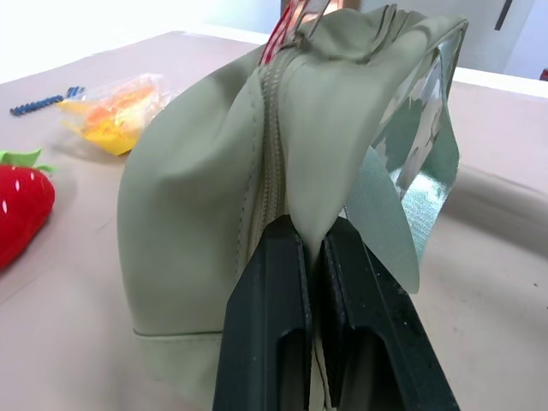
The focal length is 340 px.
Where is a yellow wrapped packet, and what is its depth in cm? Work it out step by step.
Location: (110, 121)
Edges: (76, 133), (169, 99)
Size in the image = √((169 − 76)² + (133 − 99)²) = 99 px
Physical size ≈ 9.9 cm
Depth = focal length × physical size / size in the image = 340 × 9.9 / 99 = 34.0 cm
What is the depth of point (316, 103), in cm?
8.4
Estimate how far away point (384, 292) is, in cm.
6.3
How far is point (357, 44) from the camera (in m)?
0.114
